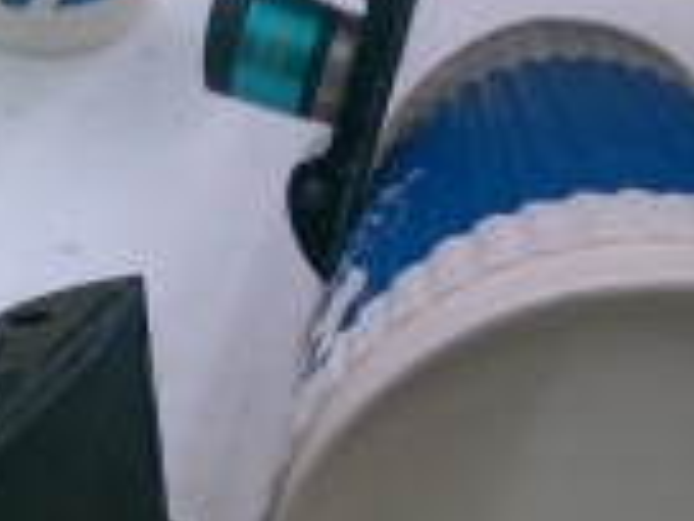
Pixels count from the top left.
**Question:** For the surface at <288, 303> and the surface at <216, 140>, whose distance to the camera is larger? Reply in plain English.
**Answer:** That's the surface at <216, 140>.

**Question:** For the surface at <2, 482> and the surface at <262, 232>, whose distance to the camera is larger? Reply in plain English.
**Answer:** That's the surface at <262, 232>.

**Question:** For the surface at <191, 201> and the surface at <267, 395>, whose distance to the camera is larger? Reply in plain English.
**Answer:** That's the surface at <191, 201>.

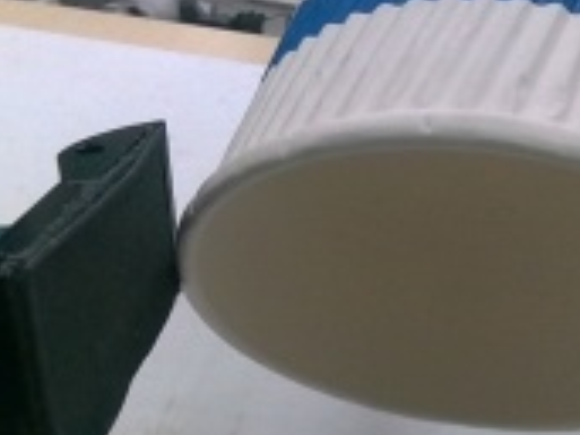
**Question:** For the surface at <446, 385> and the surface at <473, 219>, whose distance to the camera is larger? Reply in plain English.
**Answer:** That's the surface at <446, 385>.

